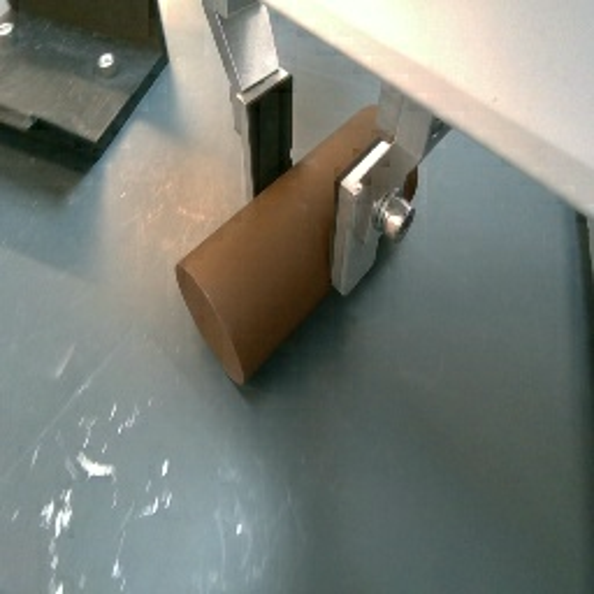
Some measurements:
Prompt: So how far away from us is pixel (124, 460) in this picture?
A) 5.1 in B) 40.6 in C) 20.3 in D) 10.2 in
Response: A

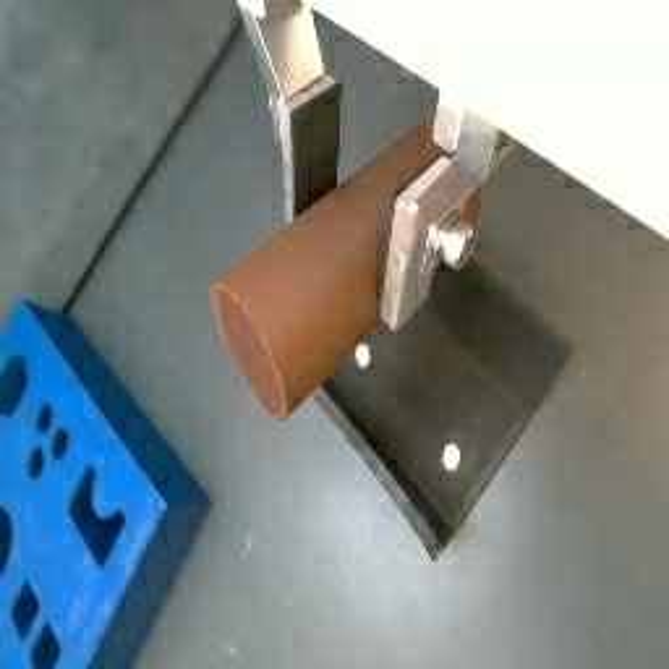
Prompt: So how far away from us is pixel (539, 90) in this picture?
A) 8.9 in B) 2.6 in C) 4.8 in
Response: B

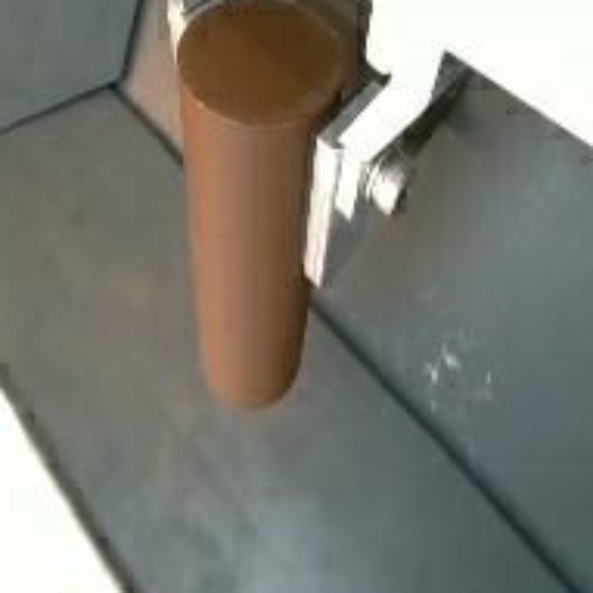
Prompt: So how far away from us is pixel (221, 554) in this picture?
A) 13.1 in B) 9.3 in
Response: A

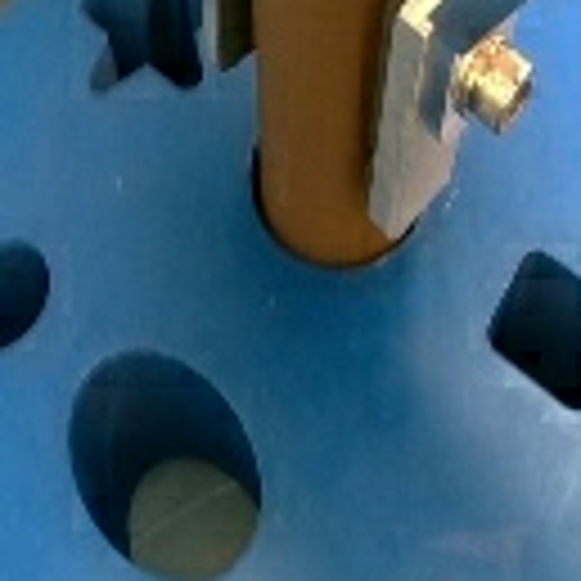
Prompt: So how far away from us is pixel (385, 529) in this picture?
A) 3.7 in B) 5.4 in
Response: B

